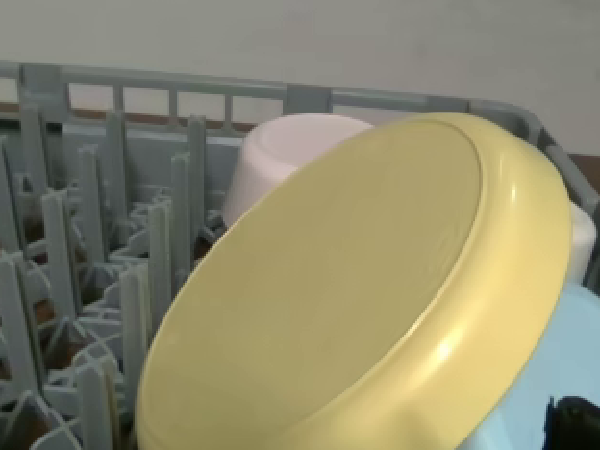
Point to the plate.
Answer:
[349, 320]

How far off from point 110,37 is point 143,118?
190 mm

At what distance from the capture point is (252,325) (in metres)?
0.222

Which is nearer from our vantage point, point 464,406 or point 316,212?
point 464,406

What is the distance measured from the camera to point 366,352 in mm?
170

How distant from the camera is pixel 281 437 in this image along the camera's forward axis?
0.552ft

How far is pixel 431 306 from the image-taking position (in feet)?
0.549

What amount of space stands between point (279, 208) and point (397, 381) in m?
0.128

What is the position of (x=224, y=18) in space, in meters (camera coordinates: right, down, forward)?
(-0.070, -0.189, 0.565)

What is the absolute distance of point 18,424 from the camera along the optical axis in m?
0.274

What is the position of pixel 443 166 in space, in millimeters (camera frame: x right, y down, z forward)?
(48, -20, 217)

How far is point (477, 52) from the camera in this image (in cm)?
57.6

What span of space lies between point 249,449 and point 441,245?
0.262 ft

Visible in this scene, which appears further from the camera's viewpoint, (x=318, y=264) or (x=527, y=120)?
(x=527, y=120)

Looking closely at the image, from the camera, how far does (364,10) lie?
1.836 feet

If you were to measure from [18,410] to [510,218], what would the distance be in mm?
228

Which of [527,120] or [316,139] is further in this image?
[527,120]

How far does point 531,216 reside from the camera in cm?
18.4
